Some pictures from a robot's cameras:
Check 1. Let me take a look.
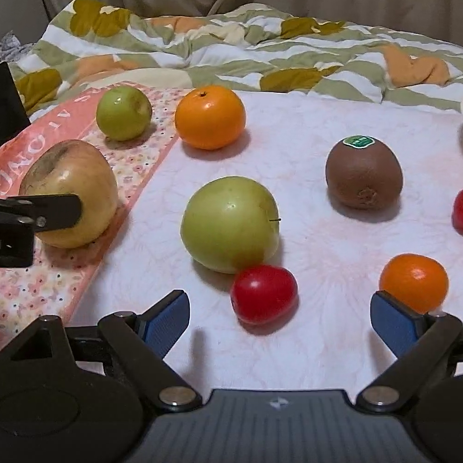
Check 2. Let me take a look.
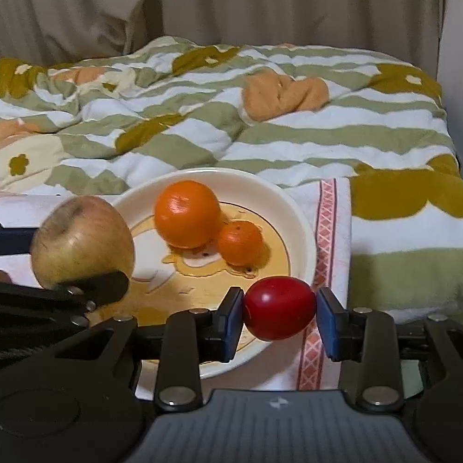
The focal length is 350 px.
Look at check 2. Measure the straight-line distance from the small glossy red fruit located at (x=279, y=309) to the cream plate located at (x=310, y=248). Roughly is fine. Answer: Approximately 12 centimetres.
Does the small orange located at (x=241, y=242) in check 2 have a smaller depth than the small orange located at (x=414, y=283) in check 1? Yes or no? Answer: No.
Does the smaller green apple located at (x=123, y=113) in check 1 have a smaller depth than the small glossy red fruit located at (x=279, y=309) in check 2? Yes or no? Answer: No.
